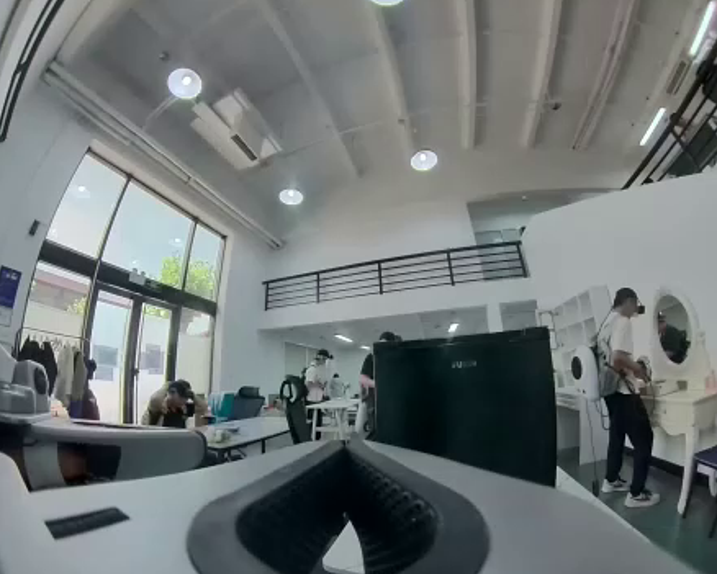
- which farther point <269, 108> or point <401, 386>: Point <269, 108>
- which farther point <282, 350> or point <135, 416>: Point <282, 350>
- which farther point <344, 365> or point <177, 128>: Point <344, 365>
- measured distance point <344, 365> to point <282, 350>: 5.7 feet
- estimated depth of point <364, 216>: 19.6 feet
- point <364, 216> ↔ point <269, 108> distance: 10.2 feet
